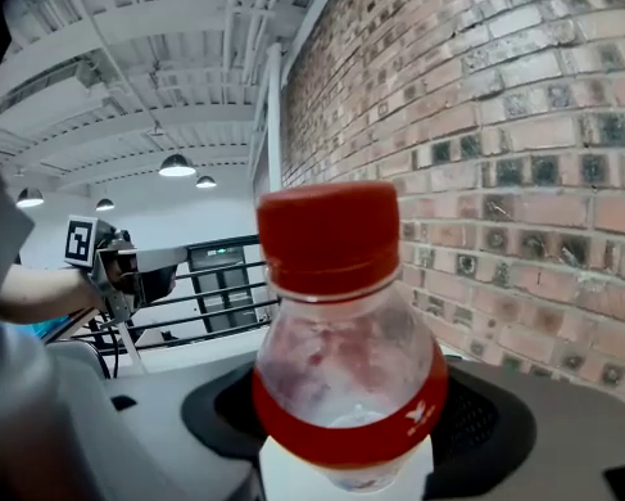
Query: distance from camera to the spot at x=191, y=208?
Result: From where the picture was taken, the spot at x=191, y=208 is about 5.210m away.
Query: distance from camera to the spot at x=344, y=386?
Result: From where the picture was taken, the spot at x=344, y=386 is about 0.063m away.
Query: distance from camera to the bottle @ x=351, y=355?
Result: From where the picture was taken, the bottle @ x=351, y=355 is about 0.065m away.
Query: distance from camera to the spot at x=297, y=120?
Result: From where the picture was taken, the spot at x=297, y=120 is about 1.266m away.
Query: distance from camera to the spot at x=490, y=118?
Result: From where the picture was taken, the spot at x=490, y=118 is about 0.217m away.
